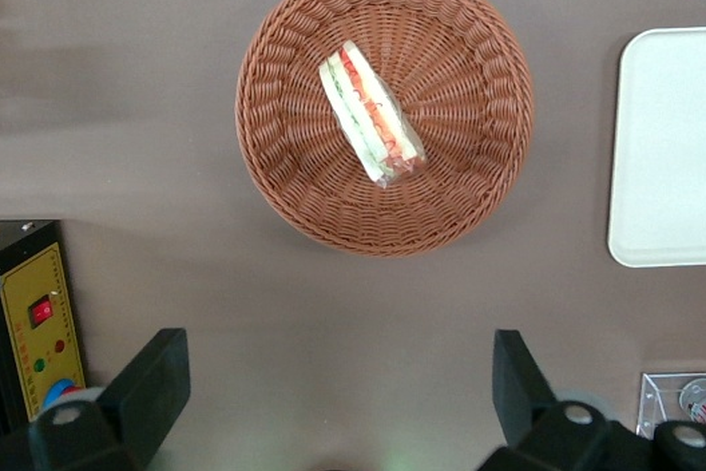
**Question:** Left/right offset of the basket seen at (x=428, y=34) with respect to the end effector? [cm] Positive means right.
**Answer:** +6.1

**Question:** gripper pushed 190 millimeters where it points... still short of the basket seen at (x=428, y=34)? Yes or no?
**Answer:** Yes.

